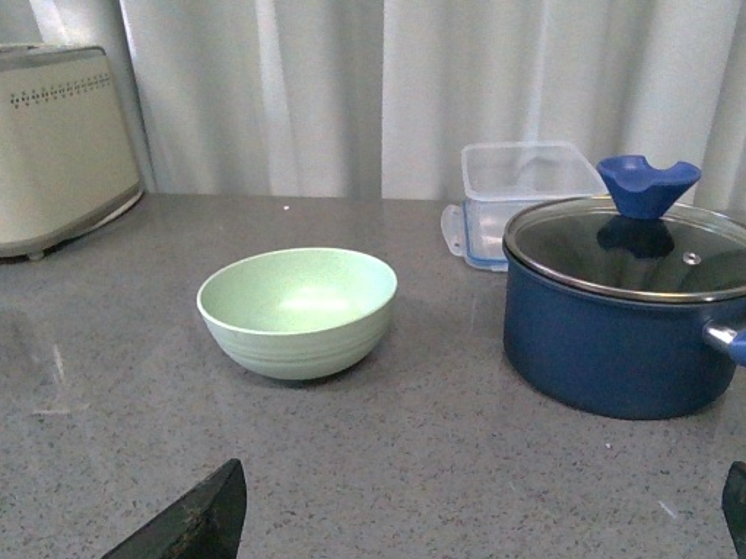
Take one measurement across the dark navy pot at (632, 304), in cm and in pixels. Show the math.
Actual size ≈ 14.7 cm
Opposite edges: (695, 167), (698, 409)
Size in the image = √((698 − 695)² + (409 − 167)²) = 242 px
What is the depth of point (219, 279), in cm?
41.1
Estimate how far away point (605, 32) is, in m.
0.638
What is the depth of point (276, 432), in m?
0.352
